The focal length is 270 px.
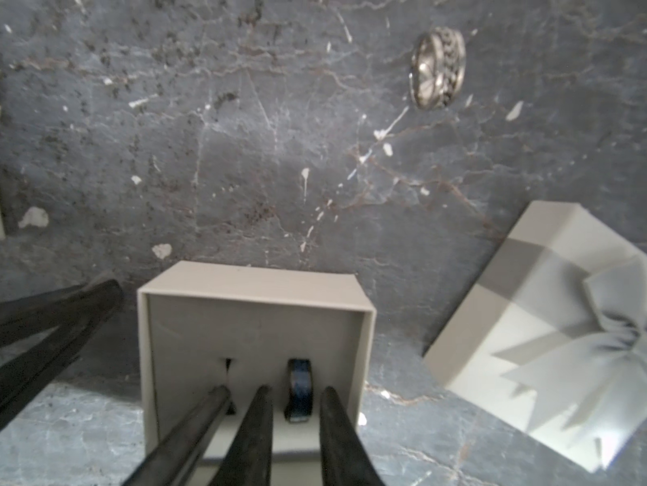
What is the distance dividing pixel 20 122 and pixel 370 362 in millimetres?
167

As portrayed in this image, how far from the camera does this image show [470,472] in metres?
0.141

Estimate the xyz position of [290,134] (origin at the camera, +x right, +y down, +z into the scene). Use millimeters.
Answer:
(-13, -38, 103)

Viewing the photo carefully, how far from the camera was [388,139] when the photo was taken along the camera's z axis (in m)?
0.106

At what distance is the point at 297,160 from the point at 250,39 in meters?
0.042

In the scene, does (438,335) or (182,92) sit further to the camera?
(438,335)

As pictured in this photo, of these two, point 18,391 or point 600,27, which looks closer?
point 18,391

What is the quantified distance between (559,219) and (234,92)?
0.122 meters

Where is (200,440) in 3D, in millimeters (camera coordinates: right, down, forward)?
(-36, 53, 75)

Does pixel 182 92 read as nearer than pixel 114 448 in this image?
Yes

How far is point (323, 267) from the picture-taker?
114mm

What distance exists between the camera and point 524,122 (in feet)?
0.360

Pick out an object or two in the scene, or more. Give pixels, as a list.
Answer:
- box (253, 282)
- dark blue ring (300, 379)
- silver patterned ring (437, 69)

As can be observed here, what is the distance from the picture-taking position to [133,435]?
0.402 ft

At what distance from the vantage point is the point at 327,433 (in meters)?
0.075

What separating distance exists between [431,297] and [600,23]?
108 millimetres

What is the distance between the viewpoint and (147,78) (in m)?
0.094

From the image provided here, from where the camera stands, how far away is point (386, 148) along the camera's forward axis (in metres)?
0.107
